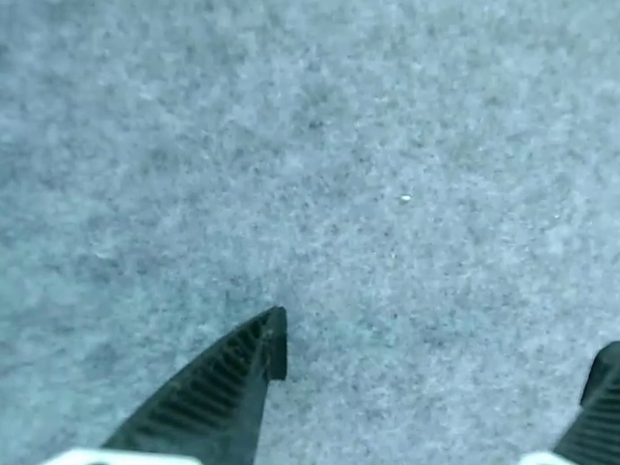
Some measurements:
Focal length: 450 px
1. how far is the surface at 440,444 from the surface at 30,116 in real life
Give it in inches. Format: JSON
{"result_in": 5.3}
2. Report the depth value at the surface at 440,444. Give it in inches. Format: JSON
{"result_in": 4.8}
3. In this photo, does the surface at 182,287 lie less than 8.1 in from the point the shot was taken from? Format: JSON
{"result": true}
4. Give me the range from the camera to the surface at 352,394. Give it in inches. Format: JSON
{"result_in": 4.7}
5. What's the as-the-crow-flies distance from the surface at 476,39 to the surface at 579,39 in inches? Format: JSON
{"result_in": 1.2}
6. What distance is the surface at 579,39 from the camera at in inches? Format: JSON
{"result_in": 4.9}
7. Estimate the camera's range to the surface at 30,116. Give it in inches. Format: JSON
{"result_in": 4.2}
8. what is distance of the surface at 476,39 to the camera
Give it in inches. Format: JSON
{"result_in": 4.8}
